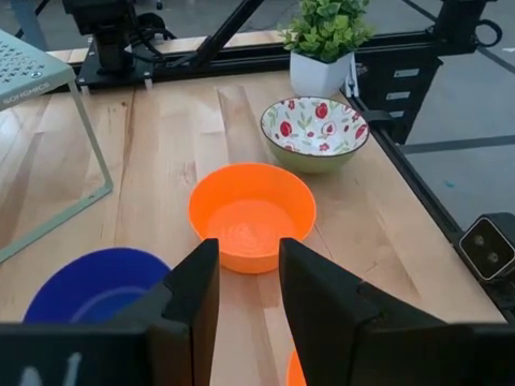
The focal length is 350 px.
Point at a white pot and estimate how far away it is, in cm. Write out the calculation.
Position in the image: (318, 78)
Edges: (291, 75), (346, 75)
Apparent size = 346 - 291 = 55 px
Real size ≈ 8.0 cm
Depth = focal length * real size / apparent size = 350 * 8.0 / 55 = 50.9 cm
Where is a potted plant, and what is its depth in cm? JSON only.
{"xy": [325, 35], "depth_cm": 44.4}
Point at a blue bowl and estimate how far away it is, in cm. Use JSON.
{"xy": [105, 279], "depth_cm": 30.3}
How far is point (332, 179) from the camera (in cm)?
40.7
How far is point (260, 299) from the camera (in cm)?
30.4
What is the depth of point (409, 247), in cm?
33.5
